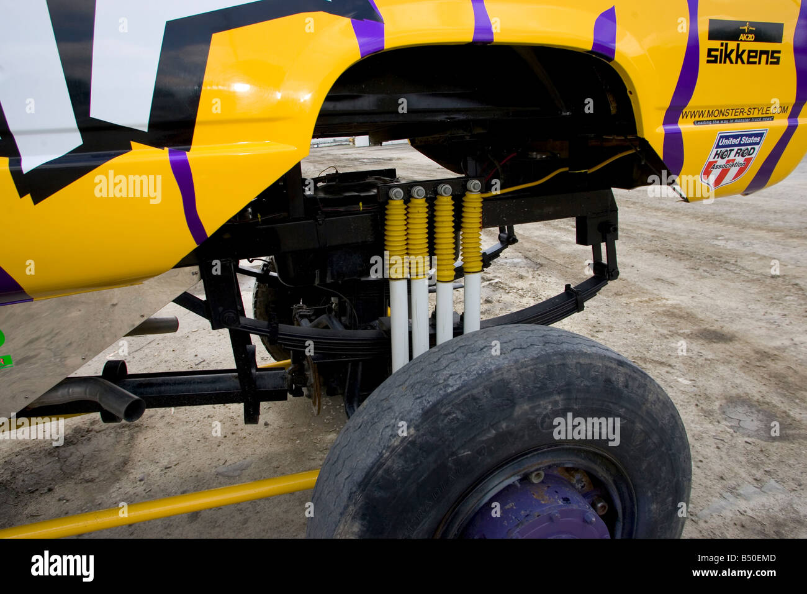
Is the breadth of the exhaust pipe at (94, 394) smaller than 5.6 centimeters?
No
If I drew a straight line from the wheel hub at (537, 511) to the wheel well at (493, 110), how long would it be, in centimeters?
123.8 centimeters
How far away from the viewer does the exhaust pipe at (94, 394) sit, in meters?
2.127 meters
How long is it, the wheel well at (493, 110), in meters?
0.981 meters
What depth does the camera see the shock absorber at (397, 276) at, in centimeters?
208.4 centimeters
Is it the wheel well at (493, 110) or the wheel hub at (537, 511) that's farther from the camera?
The wheel well
